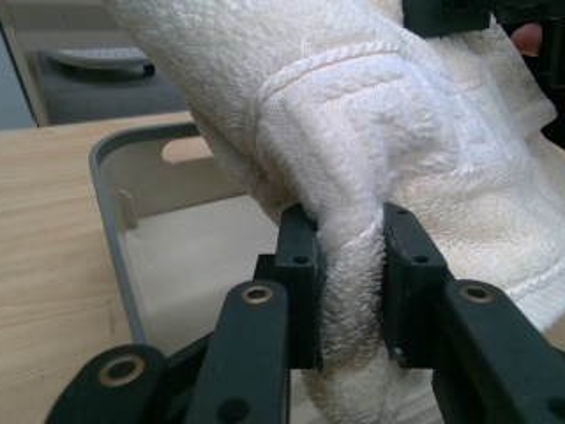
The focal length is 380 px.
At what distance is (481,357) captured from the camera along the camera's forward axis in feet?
0.177

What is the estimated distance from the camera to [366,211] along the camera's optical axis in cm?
8.9

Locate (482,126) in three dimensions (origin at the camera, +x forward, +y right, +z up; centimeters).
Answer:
(14.8, 8.0, 3.4)

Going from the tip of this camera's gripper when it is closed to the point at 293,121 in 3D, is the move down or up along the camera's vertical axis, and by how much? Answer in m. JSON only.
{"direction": "up", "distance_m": 0.029}

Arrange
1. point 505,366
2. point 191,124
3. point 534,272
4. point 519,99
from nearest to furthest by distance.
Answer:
point 505,366 → point 534,272 → point 519,99 → point 191,124

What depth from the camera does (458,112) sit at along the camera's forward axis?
0.467ft

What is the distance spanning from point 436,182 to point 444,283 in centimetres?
5.0

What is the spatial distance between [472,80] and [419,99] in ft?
0.286

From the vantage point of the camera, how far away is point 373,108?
0.308 ft

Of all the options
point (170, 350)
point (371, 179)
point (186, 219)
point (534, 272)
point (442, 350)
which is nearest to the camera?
point (442, 350)

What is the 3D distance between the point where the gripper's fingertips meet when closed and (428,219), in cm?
2.9

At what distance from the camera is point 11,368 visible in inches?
9.95

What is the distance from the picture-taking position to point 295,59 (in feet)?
0.305

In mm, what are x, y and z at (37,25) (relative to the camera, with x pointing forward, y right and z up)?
(1164, -717, 548)

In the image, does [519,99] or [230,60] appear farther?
[519,99]

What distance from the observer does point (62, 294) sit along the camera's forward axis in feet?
0.970

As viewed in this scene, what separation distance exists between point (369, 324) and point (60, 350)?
252 millimetres

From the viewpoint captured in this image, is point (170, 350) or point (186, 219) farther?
point (186, 219)

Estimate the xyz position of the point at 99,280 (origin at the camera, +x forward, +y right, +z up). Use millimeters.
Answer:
(308, -143, -53)

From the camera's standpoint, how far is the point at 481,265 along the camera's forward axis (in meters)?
0.112

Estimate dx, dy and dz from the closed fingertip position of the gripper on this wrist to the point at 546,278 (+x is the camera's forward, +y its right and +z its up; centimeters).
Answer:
(0.3, 6.7, -1.4)

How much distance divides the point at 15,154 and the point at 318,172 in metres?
0.432

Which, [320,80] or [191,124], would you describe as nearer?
[320,80]

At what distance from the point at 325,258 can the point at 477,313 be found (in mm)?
36

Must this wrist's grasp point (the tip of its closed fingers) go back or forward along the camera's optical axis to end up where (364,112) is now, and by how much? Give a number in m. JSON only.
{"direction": "back", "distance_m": 0.020}

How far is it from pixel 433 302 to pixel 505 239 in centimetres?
6.5

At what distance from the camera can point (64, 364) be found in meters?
0.257
